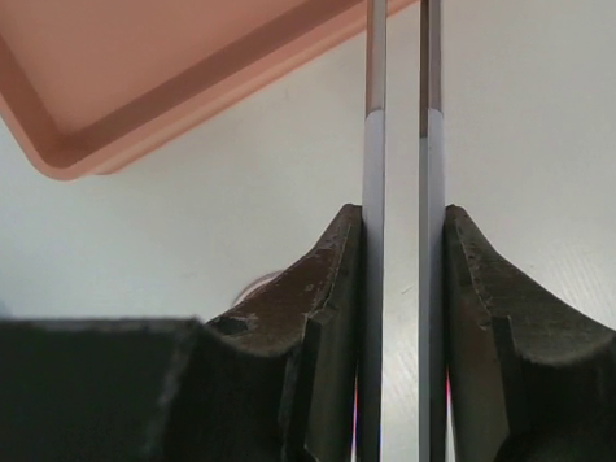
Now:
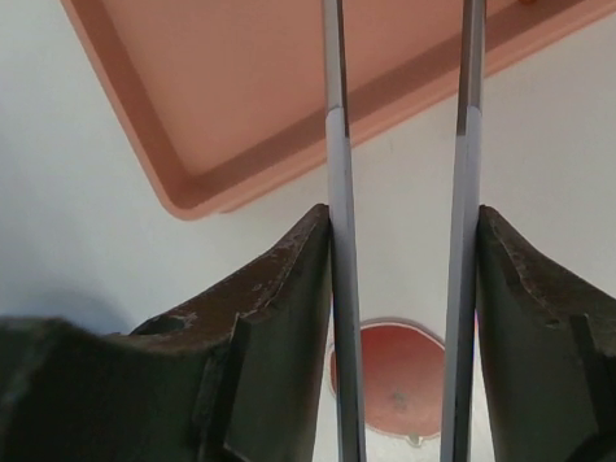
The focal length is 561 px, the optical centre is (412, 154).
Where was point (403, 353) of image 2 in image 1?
hidden
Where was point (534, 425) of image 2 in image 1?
on the gripper
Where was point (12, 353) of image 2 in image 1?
on the gripper
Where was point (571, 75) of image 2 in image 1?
[458, 18]
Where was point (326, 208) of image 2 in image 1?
on the gripper
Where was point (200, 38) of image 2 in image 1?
out of view
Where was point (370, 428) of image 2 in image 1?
hidden
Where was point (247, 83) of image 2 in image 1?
[125, 31]
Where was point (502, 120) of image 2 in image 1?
[395, 63]
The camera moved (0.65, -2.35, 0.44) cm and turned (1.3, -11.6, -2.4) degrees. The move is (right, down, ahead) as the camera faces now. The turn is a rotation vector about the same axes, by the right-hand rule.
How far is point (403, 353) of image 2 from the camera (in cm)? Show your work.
Same point in image 1: hidden, so can't triangulate
Depth ≈ 34.2 cm
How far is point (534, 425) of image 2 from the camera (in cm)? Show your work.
Same point in image 1: it moves with the camera, so can't triangulate
Depth ≈ 7.5 cm
